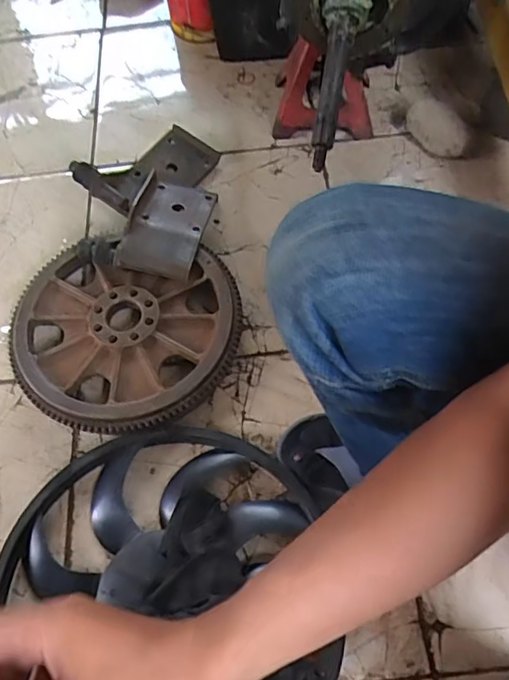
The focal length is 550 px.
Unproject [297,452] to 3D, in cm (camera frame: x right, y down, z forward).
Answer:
(5.2, 13.6, 65.9)

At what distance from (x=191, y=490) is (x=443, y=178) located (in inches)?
25.21

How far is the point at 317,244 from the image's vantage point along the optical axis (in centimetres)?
30.2

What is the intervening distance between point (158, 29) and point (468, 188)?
0.66m

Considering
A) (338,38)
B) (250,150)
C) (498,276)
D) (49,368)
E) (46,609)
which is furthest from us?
(250,150)

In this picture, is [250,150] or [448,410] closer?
[448,410]

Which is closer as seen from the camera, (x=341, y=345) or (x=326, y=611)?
(x=326, y=611)

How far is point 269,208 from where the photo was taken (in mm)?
882

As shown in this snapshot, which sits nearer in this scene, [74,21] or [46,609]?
[46,609]

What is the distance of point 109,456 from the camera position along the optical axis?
71.6 cm

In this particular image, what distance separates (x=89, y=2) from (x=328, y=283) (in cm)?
112.0

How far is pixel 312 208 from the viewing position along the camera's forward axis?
1.054 ft

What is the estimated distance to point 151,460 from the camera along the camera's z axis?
709mm

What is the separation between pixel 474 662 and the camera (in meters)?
0.58

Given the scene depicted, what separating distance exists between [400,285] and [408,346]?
0.04 m

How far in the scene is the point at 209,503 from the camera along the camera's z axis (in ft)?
2.15

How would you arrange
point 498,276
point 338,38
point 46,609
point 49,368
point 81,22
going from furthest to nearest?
point 81,22 → point 49,368 → point 338,38 → point 498,276 → point 46,609

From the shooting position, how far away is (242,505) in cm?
67.5

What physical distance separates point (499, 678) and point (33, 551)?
0.53 m

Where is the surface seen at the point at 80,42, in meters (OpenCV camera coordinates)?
(-0.342, -0.583, 1.076)

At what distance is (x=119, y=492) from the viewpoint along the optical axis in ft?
2.24

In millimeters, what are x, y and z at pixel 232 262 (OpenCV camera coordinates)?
(-33, -118, 835)

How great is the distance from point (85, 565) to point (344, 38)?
690 mm
